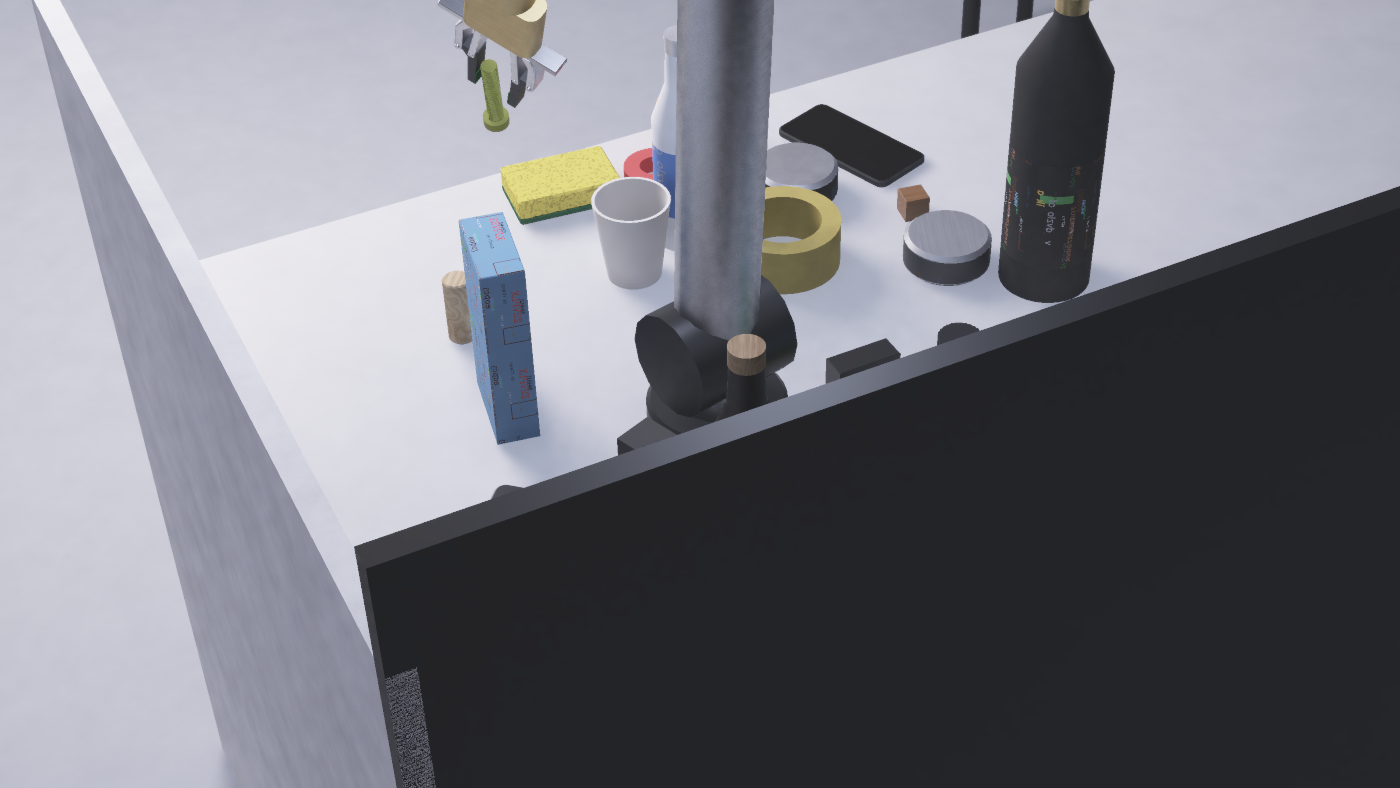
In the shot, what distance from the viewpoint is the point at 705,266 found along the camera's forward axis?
5.700 feet

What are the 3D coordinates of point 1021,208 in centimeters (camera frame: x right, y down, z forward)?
(29.9, -17.2, 197.2)

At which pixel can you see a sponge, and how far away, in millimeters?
(556, 184), 2146 millimeters

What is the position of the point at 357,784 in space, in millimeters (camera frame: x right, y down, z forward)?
(-243, 277, 1506)

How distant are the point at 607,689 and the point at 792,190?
0.858 m

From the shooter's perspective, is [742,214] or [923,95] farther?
[923,95]

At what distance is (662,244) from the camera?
2035 mm

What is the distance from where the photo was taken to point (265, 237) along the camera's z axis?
3.328 m

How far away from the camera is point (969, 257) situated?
2029mm

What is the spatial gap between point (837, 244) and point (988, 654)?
2.079ft

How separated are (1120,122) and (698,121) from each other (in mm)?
768

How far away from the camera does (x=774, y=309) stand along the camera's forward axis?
1.816 meters

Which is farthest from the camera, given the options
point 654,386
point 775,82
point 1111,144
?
point 775,82

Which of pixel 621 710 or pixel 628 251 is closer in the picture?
pixel 621 710

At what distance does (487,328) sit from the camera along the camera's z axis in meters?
1.801

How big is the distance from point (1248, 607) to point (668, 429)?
1.690ft

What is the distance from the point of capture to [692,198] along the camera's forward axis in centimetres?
169.7

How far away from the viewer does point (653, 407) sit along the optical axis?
186.8cm
